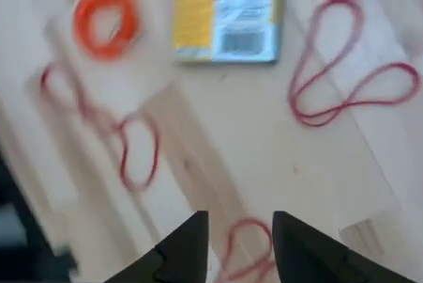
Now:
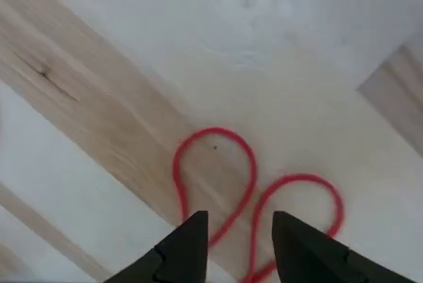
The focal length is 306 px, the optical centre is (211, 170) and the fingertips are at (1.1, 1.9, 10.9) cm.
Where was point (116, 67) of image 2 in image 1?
[220, 174]
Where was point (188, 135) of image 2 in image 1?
[243, 219]
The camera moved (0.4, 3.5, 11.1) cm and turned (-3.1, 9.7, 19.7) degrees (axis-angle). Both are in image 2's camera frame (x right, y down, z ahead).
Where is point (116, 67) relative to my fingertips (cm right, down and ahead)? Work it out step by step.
In image 1: (220, 174)
Lens distortion: small
Corrected for the turn = (220, 174) rotated by (3.1, -9.7, -19.7) degrees = (167, 163)
Shift in y = 163 - 67 = 96 px
Pixels from centre = 163 - 170 = -7 px
Depth = (focal length * move down - pixels from centre * move ahead) / shift = (306 * 3.5 - (-7) * 11.1) / 96 = (1071 - (-77.7)) / 96 = 1148.7 / 96 = 12.0 cm
Right of the camera = (x - centre x) * depth / focal length = (116 - 211) * 12.0 / 306 = -3.7 cm
Down from the camera = (y - centre y) * depth / focal length = (67 - 170) * 12.0 / 306 = -4.0 cm
From the fingertips = (right, down, depth) - fingertips = (-3.7, -4.0, 12.0) - (1.1, 1.9, 10.9) = (-4.8, -5.9, 1.1) cm
Is that point where the fingertips would close? no
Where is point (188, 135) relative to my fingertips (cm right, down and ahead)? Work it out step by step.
In image 1: (243, 219)
Lens distortion: small
Corrected for the turn = (243, 219) rotated by (3.1, -9.7, -19.7) degrees = (204, 197)
Shift in y = 197 - 135 = 62 px
Pixels from centre = 197 - 170 = 27 px
Depth = (focal length * move down - pixels from centre * move ahead) / shift = (306 * 3.5 - 27 * 11.1) / 62 = (1071 - 299.7) / 62 = 771.3 / 62 = 12.4 cm
Right of the camera = (x - centre x) * depth / focal length = (188 - 211) * 12.4 / 306 = -0.9 cm
Down from the camera = (y - centre y) * depth / focal length = (135 - 170) * 12.4 / 306 = -1.4 cm
From the fingertips = (right, down, depth) - fingertips = (-0.9, -1.4, 12.4) - (1.1, 1.9, 10.9) = (-2.0, -3.3, 1.5) cm
Is that point where the fingertips would close? no
